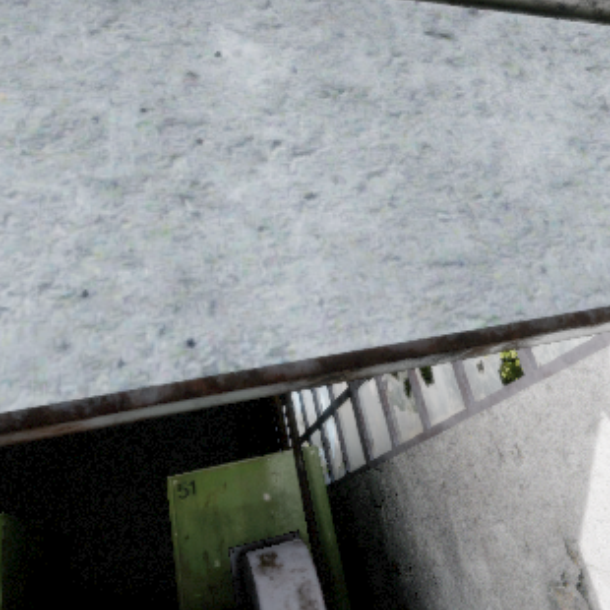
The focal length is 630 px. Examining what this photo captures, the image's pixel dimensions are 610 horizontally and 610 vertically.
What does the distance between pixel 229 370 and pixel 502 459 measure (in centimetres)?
558

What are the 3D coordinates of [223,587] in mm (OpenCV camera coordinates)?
(-968, 3286, 8518)

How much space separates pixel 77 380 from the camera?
104 centimetres

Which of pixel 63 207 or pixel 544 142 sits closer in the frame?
pixel 63 207

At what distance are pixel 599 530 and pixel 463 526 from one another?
8.04 feet

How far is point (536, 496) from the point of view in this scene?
18.8 feet

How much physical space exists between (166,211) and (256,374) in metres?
0.34

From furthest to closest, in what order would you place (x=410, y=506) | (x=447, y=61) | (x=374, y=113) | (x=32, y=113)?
1. (x=410, y=506)
2. (x=447, y=61)
3. (x=374, y=113)
4. (x=32, y=113)

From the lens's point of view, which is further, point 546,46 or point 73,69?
point 546,46

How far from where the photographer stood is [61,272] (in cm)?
109

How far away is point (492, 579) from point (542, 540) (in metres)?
1.26

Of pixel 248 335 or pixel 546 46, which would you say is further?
pixel 546 46

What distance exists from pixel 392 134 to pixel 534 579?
5712mm

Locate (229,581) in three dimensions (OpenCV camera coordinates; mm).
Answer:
(-902, 3235, 8549)

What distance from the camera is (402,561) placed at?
9.42 metres

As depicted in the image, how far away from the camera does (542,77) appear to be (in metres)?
1.45

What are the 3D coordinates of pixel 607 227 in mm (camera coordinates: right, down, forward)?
(648, -172, 1323)

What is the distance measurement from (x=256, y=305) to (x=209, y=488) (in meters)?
8.12

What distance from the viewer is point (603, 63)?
151 cm

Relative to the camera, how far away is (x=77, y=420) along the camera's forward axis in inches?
40.2

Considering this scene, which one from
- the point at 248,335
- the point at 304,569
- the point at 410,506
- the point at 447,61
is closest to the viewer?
the point at 248,335

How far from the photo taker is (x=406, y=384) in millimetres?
26391

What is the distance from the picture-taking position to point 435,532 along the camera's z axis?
806 centimetres
